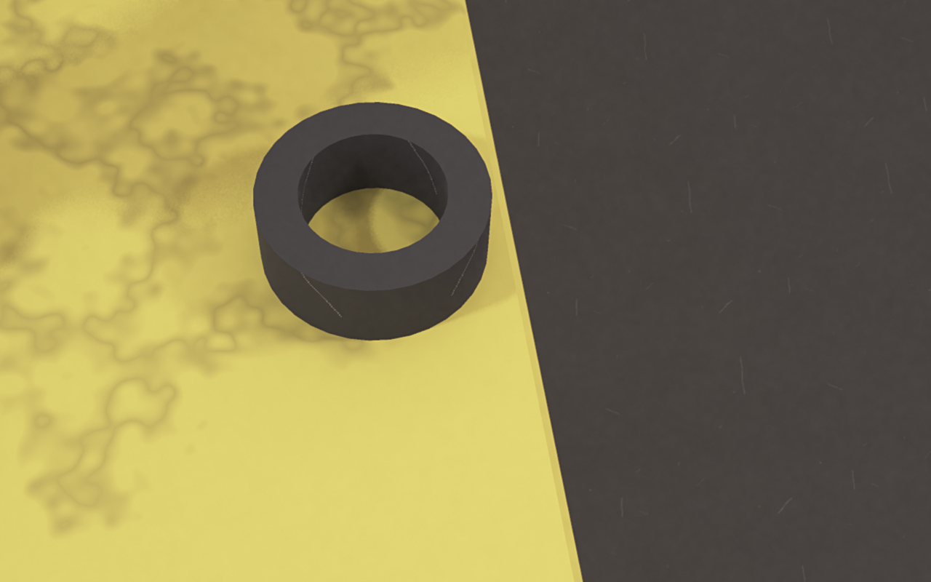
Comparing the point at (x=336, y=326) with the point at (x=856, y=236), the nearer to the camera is the point at (x=336, y=326).
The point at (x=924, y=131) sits 119 centimeters from the camera.
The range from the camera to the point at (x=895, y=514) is 99 centimeters.
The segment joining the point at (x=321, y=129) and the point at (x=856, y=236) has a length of 89 centimeters.
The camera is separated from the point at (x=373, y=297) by 28 centimeters.
